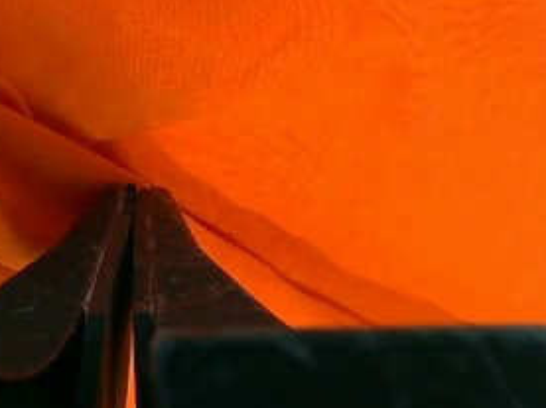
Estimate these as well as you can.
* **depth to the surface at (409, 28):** 0.17 m.
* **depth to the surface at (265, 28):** 0.15 m.
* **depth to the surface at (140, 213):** 0.13 m.
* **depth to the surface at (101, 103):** 0.15 m.
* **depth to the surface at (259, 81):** 0.16 m.
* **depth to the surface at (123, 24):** 0.14 m.
